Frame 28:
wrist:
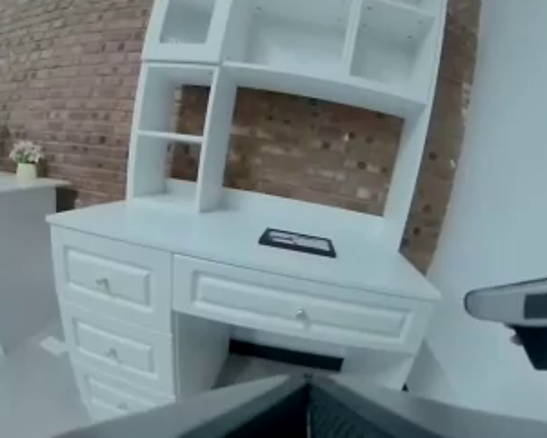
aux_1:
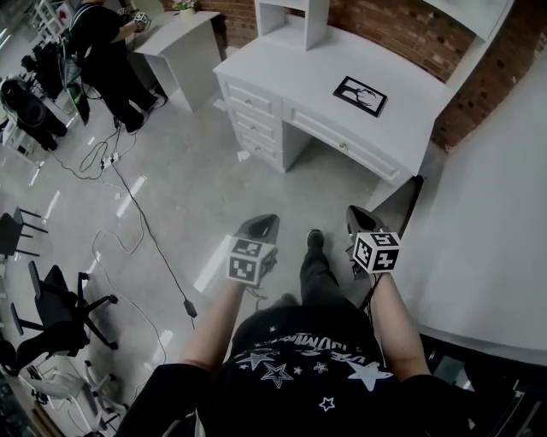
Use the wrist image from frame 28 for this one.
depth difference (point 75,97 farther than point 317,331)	0.69 m
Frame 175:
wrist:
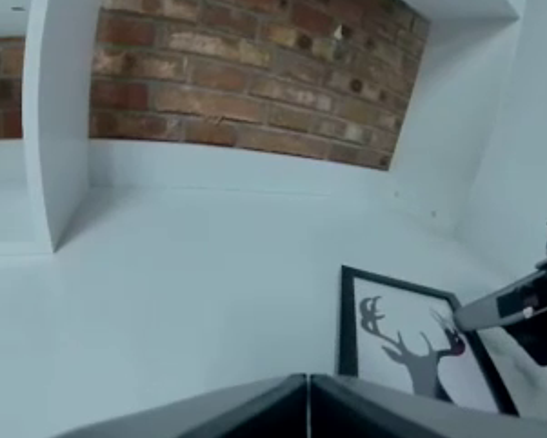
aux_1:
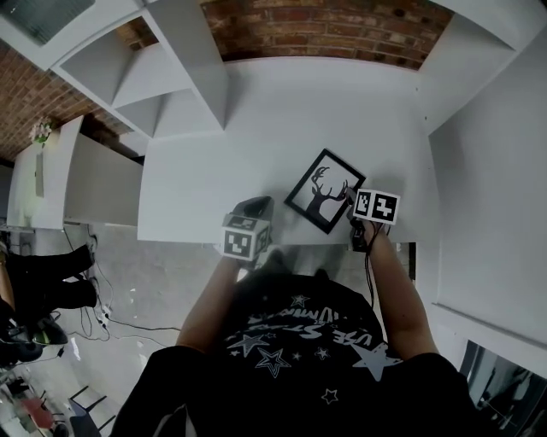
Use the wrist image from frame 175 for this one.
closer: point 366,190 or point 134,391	point 134,391
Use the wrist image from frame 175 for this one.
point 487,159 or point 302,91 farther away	point 302,91
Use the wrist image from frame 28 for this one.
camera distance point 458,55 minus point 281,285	0.44 m
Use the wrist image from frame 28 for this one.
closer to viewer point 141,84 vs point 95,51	point 141,84
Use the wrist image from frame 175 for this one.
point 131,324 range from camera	0.20 m
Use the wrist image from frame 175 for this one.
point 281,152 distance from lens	0.67 m
